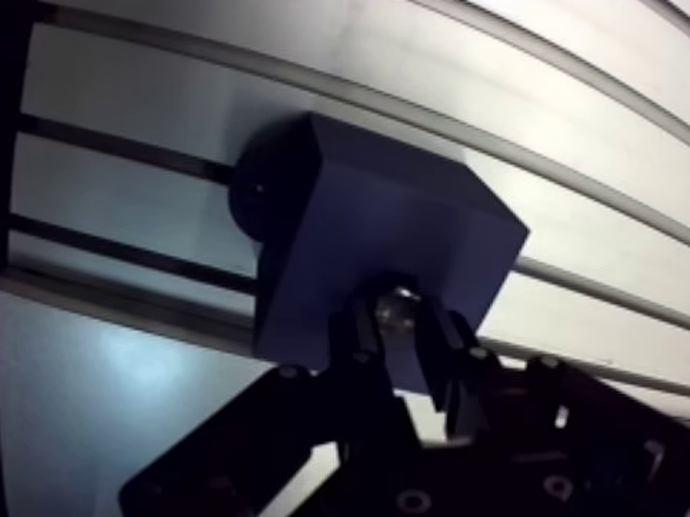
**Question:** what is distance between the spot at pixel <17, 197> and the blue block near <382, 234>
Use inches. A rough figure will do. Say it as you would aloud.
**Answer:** seven inches

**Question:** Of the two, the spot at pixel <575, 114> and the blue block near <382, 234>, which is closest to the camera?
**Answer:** the blue block near <382, 234>

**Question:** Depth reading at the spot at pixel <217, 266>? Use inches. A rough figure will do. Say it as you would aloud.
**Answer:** ten inches

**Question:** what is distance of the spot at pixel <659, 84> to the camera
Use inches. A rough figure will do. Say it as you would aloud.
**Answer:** nine inches

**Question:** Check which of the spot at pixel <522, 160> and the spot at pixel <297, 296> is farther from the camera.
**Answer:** the spot at pixel <522, 160>

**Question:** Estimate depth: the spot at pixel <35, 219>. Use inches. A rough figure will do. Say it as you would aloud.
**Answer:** nine inches

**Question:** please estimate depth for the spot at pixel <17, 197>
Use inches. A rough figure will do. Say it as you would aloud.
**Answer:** nine inches

